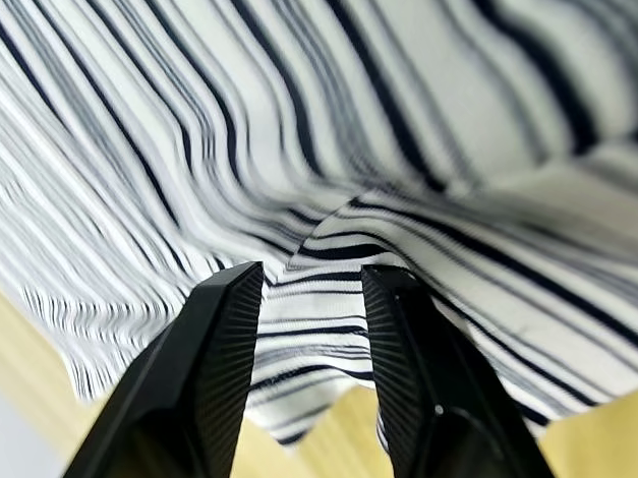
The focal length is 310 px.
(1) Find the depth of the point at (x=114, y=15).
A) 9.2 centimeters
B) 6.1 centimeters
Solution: A
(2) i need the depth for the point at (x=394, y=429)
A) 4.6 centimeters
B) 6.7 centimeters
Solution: B
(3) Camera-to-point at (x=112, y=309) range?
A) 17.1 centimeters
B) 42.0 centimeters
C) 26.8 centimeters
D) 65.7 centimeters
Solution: A
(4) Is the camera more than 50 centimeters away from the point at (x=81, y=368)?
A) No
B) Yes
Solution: A
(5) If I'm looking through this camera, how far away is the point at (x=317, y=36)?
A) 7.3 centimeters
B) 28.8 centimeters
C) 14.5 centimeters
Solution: A
